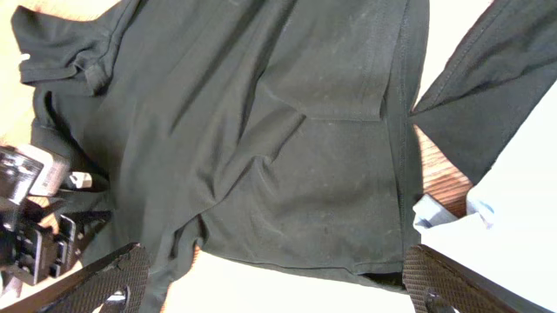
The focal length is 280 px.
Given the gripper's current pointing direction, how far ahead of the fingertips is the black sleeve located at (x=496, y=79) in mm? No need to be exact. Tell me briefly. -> Approximately 126 mm.
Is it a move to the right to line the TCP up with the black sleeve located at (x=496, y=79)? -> Yes.
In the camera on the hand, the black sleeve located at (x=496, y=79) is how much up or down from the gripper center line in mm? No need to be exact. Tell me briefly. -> Target offset 39 mm up.
